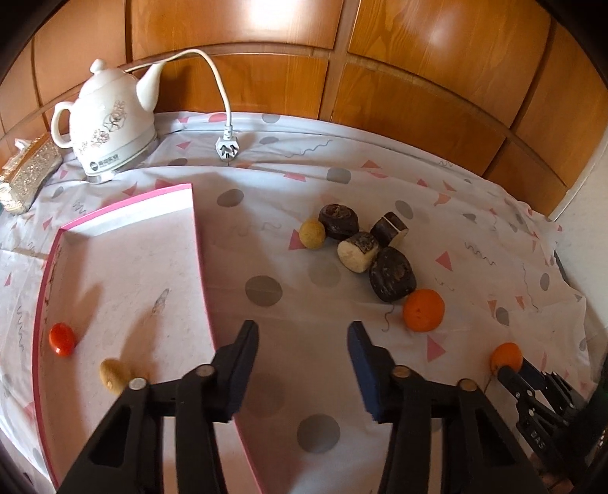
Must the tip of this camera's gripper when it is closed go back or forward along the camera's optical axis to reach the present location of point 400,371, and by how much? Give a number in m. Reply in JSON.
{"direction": "back", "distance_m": 0.056}

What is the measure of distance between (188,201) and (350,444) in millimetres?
262

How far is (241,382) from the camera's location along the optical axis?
0.081m

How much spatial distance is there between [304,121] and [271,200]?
19.4cm

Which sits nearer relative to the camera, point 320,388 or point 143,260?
point 320,388

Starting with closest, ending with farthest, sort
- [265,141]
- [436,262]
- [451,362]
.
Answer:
1. [451,362]
2. [436,262]
3. [265,141]

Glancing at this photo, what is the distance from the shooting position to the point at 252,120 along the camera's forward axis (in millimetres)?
328

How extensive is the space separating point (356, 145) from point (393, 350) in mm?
311

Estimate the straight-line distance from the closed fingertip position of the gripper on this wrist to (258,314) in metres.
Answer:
0.055

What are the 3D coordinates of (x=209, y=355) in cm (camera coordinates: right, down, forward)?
(-6.7, 6.5, 15.0)

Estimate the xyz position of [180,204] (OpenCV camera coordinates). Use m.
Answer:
(-0.126, -0.063, 0.214)

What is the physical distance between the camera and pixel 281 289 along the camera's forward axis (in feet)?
0.627

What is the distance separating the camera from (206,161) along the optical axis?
280mm

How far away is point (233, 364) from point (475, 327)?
254 millimetres

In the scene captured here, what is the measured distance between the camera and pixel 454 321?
20.3 centimetres

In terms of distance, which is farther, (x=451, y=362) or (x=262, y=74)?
(x=262, y=74)

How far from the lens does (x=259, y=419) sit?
0.431ft

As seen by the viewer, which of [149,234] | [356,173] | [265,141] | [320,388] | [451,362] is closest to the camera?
[320,388]

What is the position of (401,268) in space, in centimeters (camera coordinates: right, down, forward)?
(9.1, 0.3, 19.9)

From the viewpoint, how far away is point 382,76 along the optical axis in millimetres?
269

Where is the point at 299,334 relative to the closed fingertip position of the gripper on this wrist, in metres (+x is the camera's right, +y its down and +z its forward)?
(-0.002, 0.018, 0.042)

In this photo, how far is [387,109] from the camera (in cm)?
31.8

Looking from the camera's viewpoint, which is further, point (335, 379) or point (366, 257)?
point (366, 257)

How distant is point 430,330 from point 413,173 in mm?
278

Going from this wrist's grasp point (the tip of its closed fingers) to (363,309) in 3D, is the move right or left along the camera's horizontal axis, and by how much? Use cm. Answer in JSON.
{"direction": "right", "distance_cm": 5.4}

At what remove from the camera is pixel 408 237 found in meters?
0.259
